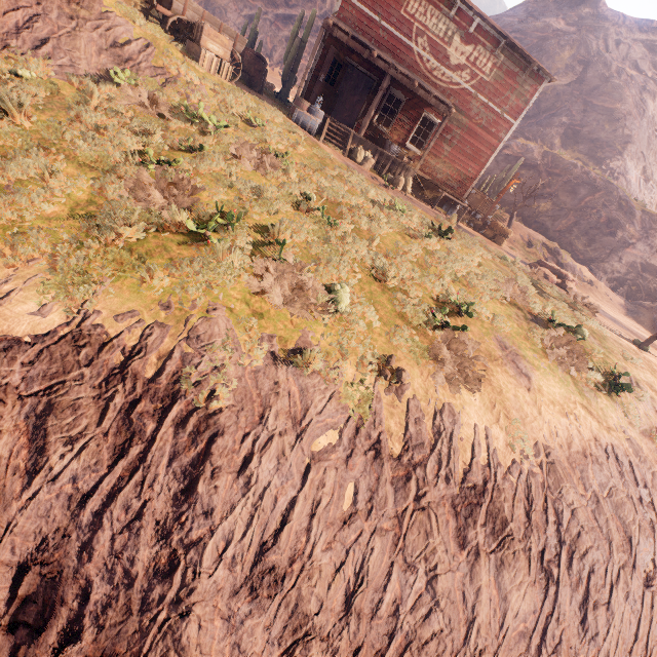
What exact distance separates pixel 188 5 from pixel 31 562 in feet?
49.7

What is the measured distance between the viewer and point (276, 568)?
430 centimetres

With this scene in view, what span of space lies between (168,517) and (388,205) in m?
9.76

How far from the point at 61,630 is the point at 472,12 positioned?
21895 millimetres

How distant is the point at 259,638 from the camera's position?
4262mm

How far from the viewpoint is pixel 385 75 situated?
13.7m

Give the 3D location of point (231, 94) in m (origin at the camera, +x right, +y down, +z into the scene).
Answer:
(-3.14, -7.57, 10.65)

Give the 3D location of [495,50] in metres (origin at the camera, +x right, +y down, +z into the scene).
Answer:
(7.51, -12.51, 14.80)

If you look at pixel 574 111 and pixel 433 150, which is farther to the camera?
pixel 574 111

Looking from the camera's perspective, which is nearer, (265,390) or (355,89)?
(265,390)

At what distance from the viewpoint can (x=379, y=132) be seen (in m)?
16.4

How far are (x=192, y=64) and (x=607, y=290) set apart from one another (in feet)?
92.1

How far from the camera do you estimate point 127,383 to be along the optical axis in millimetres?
4215

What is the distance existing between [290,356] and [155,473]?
2304 millimetres

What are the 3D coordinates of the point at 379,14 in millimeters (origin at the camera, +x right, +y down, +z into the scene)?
(2158, -13321, 13953)

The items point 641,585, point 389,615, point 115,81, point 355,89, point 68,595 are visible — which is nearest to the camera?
point 68,595

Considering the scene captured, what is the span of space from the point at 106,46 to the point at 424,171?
14.1 metres

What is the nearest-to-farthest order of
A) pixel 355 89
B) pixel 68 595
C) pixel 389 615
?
pixel 68 595
pixel 389 615
pixel 355 89

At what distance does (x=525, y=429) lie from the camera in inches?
251

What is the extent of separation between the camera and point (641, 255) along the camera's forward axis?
26.7m

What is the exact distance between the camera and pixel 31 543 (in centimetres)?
373

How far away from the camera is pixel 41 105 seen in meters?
7.02

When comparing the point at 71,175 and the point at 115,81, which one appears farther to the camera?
the point at 115,81
